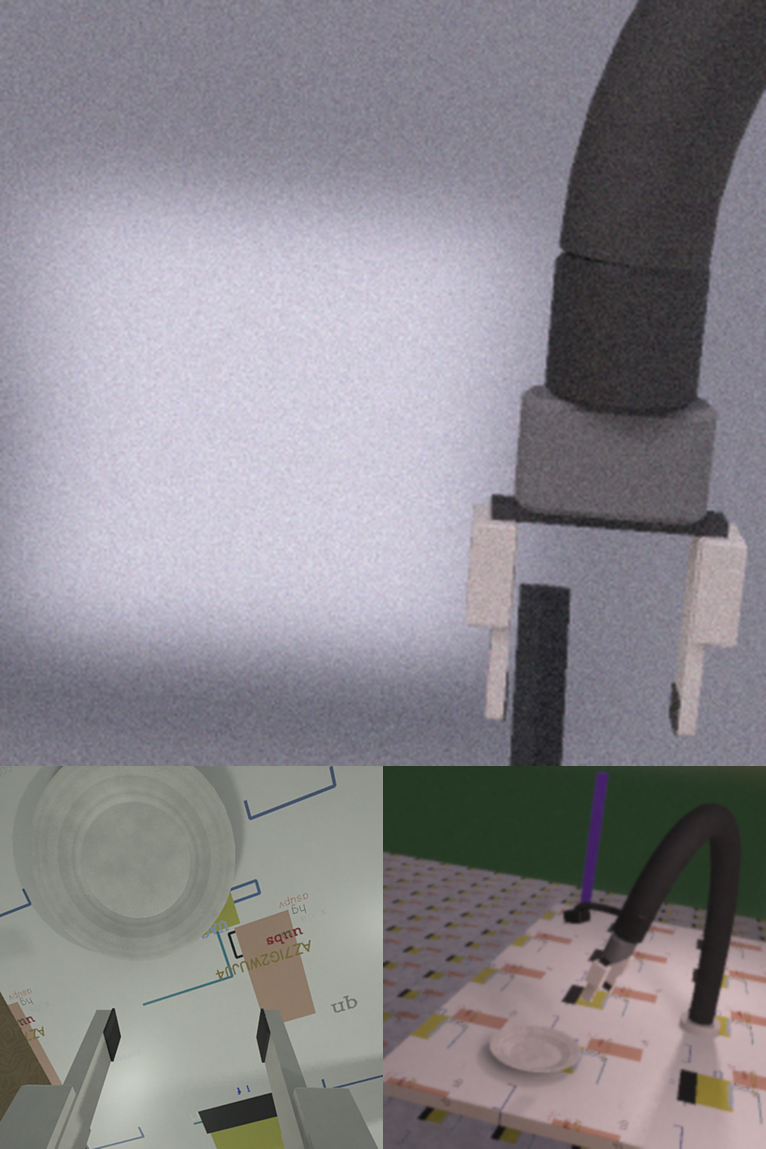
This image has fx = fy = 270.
> What is the true 3D distance from pixel (x=354, y=885) to pixel (x=346, y=881)?
~9 mm
> distance from pixel (x=199, y=794) to pixel (x=192, y=1095)?
~301 mm
> Does pixel (x=297, y=945) fall at a range of less than 600 mm from the camera?
Yes
> So how far is pixel (x=242, y=1003) from pixel (x=17, y=972)?
~232 mm
> How far away does pixel (x=192, y=1095) sit from the point where this was shot?
~310 mm
> Of pixel (x=199, y=794) and pixel (x=242, y=1003), which is a longer way from the camera?
Pixel (x=242, y=1003)
